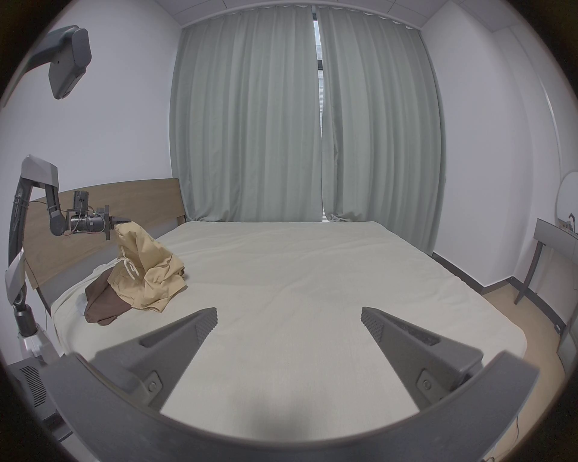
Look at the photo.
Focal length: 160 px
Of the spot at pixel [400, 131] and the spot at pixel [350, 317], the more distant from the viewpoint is the spot at pixel [400, 131].
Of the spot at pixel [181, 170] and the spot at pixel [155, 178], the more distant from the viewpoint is the spot at pixel [181, 170].
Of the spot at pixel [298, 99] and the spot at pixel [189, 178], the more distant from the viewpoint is the spot at pixel [189, 178].
